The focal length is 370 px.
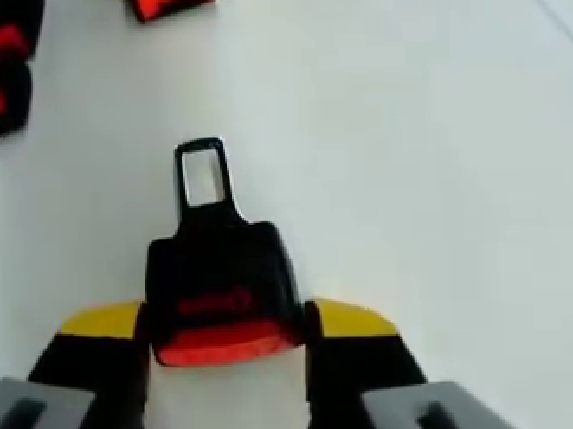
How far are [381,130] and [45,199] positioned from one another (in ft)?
0.53

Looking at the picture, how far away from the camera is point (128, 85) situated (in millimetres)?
166

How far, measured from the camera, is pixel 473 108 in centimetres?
17.5

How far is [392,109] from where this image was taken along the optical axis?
0.17m

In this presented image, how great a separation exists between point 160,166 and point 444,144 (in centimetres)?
13.5

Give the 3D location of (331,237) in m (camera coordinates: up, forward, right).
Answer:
(-0.010, 0.149, 0.018)

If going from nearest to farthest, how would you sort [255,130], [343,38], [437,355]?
[437,355] → [255,130] → [343,38]

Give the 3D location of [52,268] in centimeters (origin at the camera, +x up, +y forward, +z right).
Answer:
(-2.8, 13.5, -9.9)

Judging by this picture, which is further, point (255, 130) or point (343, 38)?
point (343, 38)

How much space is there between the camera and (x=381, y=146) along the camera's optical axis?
164mm

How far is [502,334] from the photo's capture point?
13.9 cm

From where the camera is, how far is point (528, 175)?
16.5cm

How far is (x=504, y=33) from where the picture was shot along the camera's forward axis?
0.651 feet

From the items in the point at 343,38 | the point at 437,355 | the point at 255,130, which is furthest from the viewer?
the point at 343,38

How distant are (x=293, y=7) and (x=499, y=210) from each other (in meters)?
0.16

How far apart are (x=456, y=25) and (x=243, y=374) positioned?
22.7 centimetres

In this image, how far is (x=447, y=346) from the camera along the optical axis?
0.14m

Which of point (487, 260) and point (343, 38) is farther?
point (343, 38)

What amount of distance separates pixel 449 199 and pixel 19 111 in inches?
8.45

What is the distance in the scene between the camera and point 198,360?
4.34 inches

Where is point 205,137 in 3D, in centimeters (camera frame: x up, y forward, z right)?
(3.4, 15.8, -3.6)

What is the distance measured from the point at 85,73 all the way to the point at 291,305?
0.16 metres
